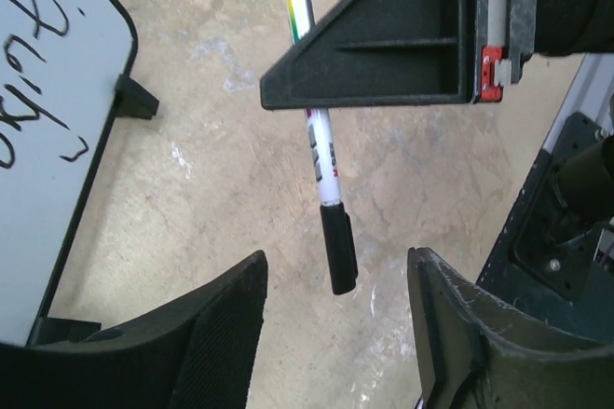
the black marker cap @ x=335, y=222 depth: 0.173 metres
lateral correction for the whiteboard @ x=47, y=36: left
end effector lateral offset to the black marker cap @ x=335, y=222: left 0.005 metres
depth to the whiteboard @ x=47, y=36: 0.207 metres
